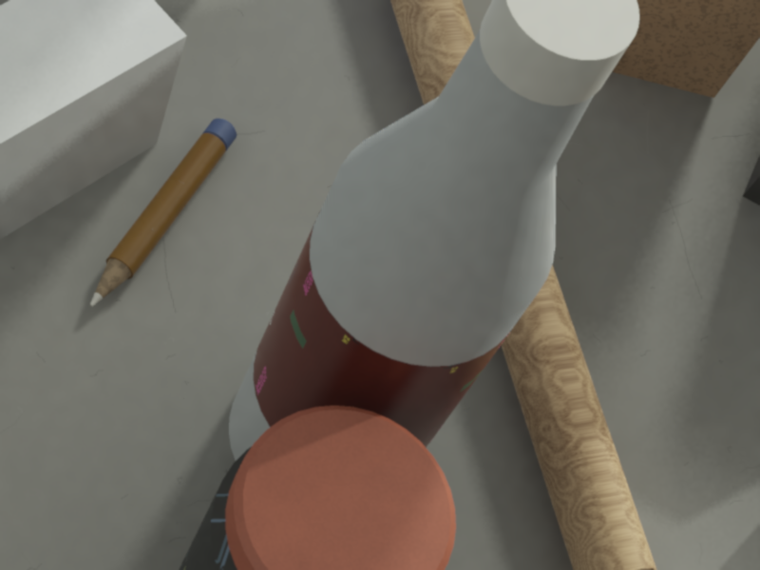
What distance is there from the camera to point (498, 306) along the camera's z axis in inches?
16.87

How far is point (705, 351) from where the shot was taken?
2.014 ft

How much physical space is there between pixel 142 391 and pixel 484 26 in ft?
0.729

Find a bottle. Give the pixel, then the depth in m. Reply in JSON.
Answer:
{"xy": [436, 229], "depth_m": 0.410}

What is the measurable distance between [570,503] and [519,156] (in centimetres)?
19.1

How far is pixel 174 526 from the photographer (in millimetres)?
532

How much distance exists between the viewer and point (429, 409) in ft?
1.564

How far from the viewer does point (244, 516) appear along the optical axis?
430 millimetres

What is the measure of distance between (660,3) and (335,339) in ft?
0.777

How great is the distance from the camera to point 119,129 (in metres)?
0.562

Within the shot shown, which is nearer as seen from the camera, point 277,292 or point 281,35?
point 277,292

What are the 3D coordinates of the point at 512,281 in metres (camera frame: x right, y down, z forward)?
(0.032, -0.001, 0.425)

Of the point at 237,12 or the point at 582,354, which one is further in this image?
the point at 237,12

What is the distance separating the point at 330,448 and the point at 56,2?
180 millimetres

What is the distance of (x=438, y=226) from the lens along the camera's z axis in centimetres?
40.9

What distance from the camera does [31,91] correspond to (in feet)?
1.698

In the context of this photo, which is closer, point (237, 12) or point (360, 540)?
point (360, 540)

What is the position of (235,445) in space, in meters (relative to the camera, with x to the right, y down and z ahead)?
(-0.045, 0.050, 0.544)
